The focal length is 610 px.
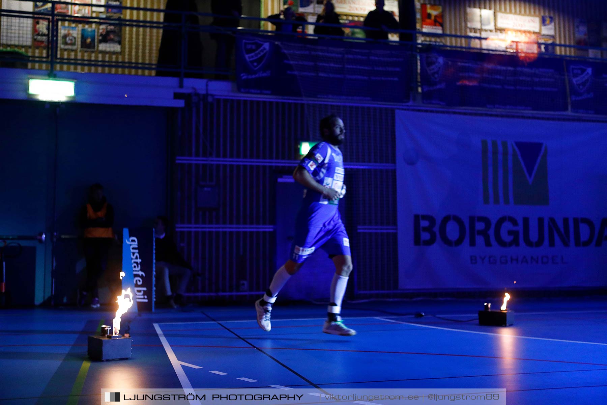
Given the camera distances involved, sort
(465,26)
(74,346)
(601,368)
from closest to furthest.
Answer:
1. (601,368)
2. (74,346)
3. (465,26)

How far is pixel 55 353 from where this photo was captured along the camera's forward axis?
505cm

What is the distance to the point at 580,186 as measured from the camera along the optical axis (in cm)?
1291

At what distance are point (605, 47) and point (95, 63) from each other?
40.9ft

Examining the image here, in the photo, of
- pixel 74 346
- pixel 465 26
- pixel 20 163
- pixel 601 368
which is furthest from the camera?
pixel 465 26

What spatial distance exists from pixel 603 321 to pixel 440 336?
2.85 m

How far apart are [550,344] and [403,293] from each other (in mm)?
6819

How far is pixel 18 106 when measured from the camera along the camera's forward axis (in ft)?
35.9

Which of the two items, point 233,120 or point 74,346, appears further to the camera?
point 233,120

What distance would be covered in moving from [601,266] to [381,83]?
607 cm

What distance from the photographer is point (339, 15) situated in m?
14.7

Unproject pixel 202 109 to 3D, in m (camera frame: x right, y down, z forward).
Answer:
(-1.92, -1.76, 11.50)

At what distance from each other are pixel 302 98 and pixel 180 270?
13.1ft

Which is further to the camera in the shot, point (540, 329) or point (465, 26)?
point (465, 26)

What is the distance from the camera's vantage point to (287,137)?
39.0ft

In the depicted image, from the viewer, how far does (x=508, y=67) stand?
41.1ft

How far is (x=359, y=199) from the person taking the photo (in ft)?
39.9

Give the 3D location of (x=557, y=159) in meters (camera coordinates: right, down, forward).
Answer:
(5.35, -0.91, 12.80)

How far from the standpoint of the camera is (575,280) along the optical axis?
41.5ft

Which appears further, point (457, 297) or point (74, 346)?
point (457, 297)

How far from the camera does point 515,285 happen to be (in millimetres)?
12367

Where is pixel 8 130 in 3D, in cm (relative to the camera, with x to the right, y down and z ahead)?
(-526, -129, 1087)

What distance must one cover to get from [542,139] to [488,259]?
2836mm
